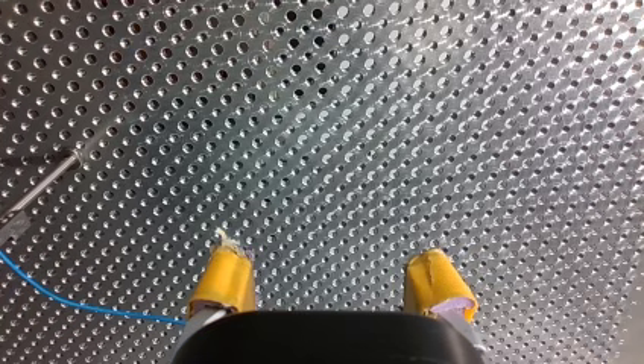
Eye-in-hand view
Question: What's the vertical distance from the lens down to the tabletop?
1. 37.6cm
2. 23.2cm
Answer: 1.

